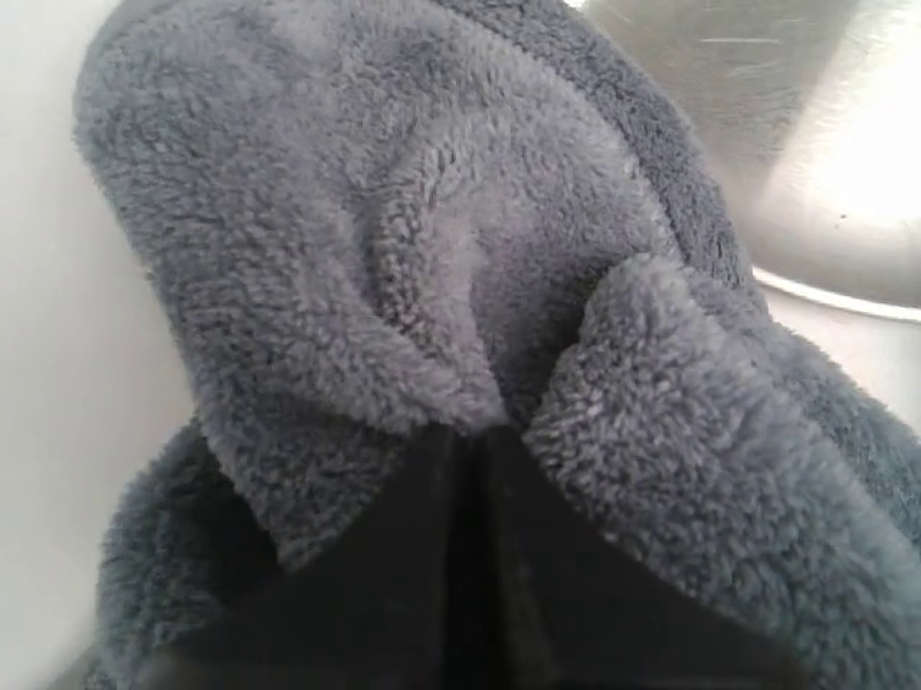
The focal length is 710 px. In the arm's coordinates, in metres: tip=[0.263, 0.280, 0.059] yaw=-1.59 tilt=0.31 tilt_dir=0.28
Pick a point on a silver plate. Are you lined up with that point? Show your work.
Silver plate: at (806, 144)
Where the gripper would land: (485, 428)
Error right in the picture ~ 0.079 m
Error up in the picture ~ 0.076 m
Picture right, in the arm's axes = (cos(yaw), sin(yaw)) = (cos(-1.59), sin(-1.59)) = (-0.019, -1.000)
Picture up, in the arm's axes = (-sin(yaw), cos(yaw)) = (1.000, -0.019)
Move = error right * picture right + error up * picture up = 0.079 * (-0.019, -1.000) + 0.076 * (1.000, -0.019) = (0.074, -0.080) m
Goal = tip + move = (0.263, 0.280) + (0.074, -0.080) = (0.337, 0.200) m
Distance to move = sqrt(0.074**2 + (-0.080)**2) = 0.109 m
Lined up (within 0.02 m)? 0.109 >= 0.02, so no
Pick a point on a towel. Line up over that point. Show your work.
Towel: at (376, 245)
Where the gripper would land: (485, 428)
Error right in the picture ~ -0.017 m
Error up in the picture ~ 0.046 m
Picture right, in the arm's axes = (cos(yaw), sin(yaw)) = (cos(-1.59), sin(-1.59)) = (-0.019, -1.000)
Picture up, in the arm's axes = (-sin(yaw), cos(yaw)) = (1.000, -0.019)
Move = error right * picture right + error up * picture up = -0.017 * (-0.019, -1.000) + 0.046 * (1.000, -0.019) = (0.046, 0.016) m
Goal = tip + move = (0.263, 0.280) + (0.046, 0.016) = (0.309, 0.296) m
Distance to move = sqrt(0.046**2 + 0.016**2) = 0.049 m
Lined up before the move (within 0.02 m)? 0.049 >= 0.02, so no
